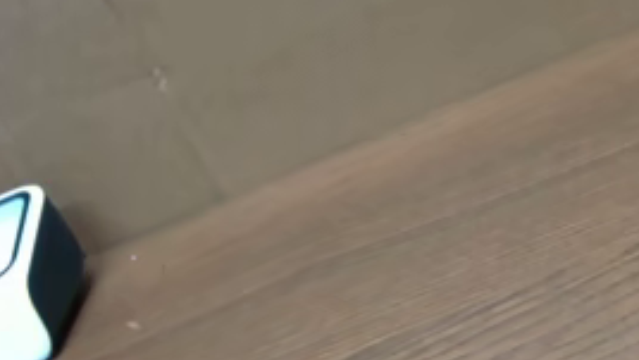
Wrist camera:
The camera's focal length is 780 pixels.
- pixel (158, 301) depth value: 580 mm
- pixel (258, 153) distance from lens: 664 mm
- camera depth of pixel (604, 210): 432 mm
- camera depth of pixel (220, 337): 502 mm
